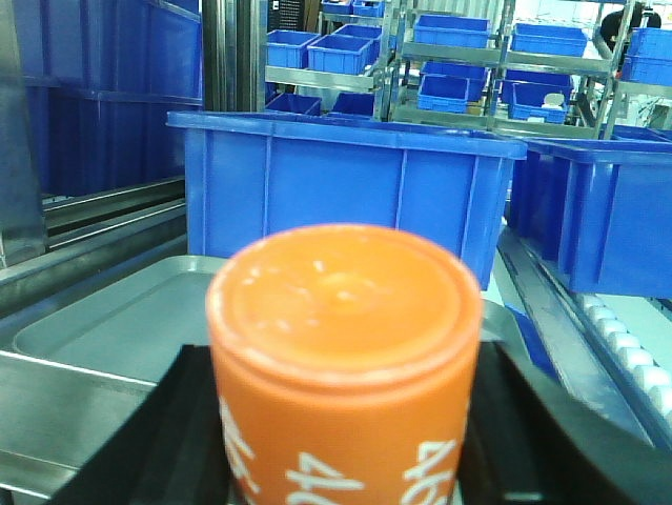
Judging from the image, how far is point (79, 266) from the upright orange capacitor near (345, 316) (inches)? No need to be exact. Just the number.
20
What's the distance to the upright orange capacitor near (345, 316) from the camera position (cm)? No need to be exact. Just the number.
8
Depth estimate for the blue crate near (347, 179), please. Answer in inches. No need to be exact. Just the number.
20
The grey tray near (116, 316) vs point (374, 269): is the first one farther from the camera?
yes
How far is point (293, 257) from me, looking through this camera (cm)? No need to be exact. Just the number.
9
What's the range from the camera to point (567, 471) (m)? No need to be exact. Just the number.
0.07
